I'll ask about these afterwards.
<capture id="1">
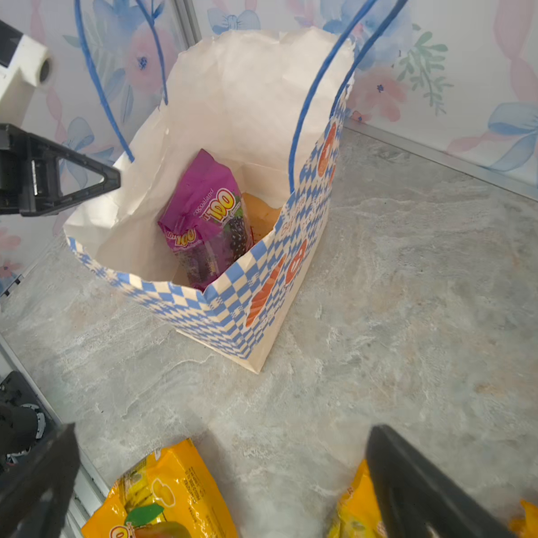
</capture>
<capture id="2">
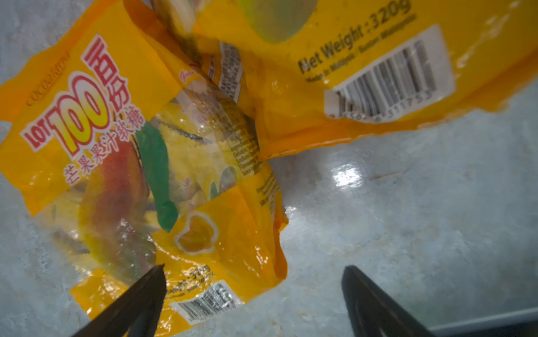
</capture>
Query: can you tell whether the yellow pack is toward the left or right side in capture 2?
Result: left
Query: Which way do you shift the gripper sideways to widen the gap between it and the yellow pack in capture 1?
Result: right
